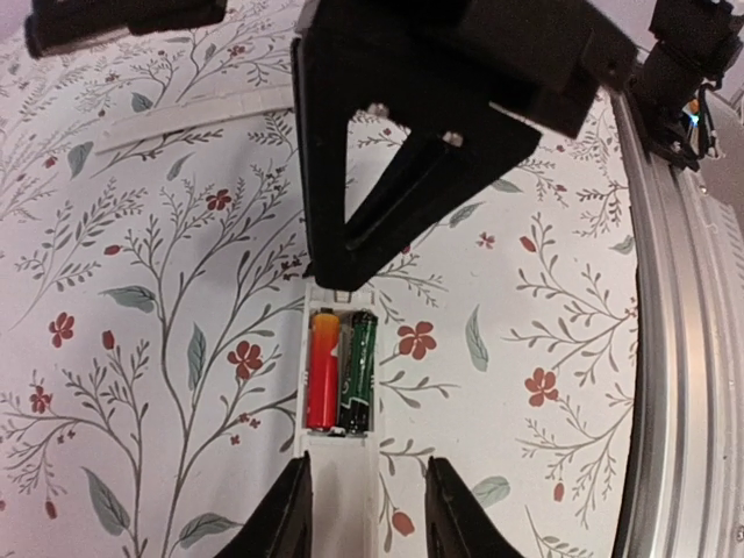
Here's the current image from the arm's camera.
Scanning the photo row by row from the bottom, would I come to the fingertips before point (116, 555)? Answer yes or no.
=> No.
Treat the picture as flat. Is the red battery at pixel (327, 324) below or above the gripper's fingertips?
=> Above.
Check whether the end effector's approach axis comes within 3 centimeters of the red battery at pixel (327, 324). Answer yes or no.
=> Yes.
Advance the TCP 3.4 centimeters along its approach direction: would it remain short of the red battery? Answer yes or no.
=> Yes.
